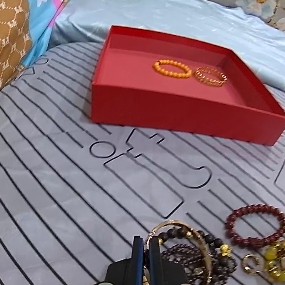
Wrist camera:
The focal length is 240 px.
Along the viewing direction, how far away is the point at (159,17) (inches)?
Estimated at 21.8 inches.
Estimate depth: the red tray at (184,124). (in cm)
Around 26.2 centimeters.
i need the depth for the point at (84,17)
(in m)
The camera is 0.460 meters from the point at (84,17).
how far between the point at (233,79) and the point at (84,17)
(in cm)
Just about 33.5 centimeters.
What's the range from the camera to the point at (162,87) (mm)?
Approximately 342 millimeters.
